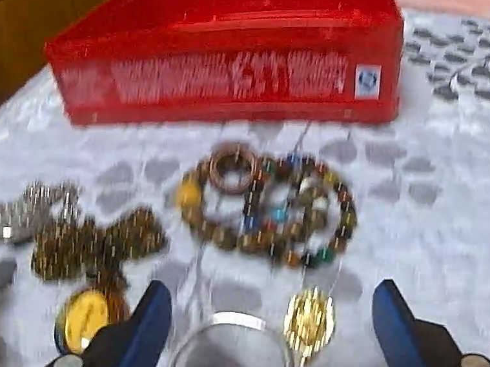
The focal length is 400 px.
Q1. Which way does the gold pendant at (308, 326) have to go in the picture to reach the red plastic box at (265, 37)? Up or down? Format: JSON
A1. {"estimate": "up"}

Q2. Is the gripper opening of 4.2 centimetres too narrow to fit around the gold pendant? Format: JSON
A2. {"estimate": false}

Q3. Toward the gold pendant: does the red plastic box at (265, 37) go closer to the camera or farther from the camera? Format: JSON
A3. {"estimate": "closer"}

